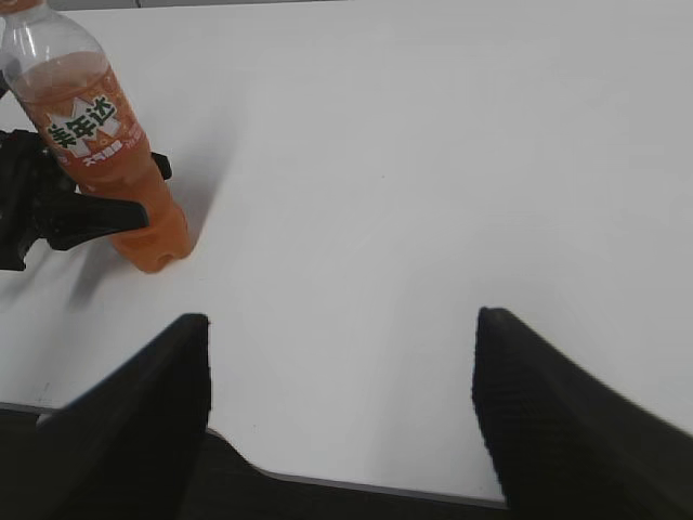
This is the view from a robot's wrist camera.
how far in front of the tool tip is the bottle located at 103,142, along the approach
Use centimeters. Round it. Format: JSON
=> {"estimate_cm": 24}
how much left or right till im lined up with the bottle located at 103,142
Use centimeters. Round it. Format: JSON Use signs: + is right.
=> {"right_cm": -15}
